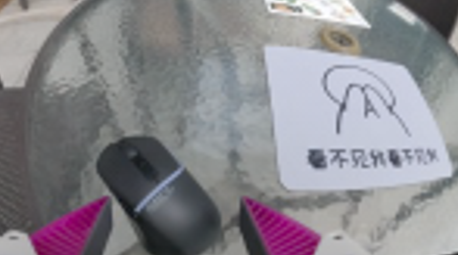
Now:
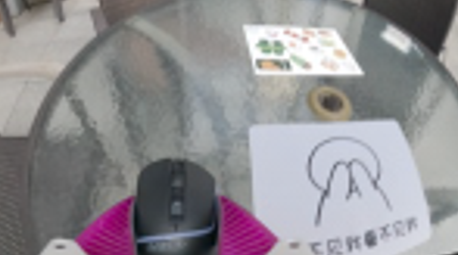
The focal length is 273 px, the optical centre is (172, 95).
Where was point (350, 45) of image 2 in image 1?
[359, 8]
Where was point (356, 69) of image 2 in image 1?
[363, 23]
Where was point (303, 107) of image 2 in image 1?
[316, 40]
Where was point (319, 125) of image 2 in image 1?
[331, 54]
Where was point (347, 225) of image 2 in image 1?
[368, 139]
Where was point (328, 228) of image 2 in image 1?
[350, 138]
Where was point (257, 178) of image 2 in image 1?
[273, 85]
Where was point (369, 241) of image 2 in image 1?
[393, 159]
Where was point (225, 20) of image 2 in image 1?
out of view
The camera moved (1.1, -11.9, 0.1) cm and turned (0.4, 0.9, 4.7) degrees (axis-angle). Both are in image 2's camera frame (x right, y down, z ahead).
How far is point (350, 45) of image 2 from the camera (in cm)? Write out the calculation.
Same point in image 1: (359, 8)
Lens distortion: too large to triangulate
Depth by eye ~ 48.3 cm
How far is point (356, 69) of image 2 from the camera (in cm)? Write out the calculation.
Same point in image 1: (363, 23)
Lens distortion: too large to triangulate
Depth by eye ~ 42.6 cm
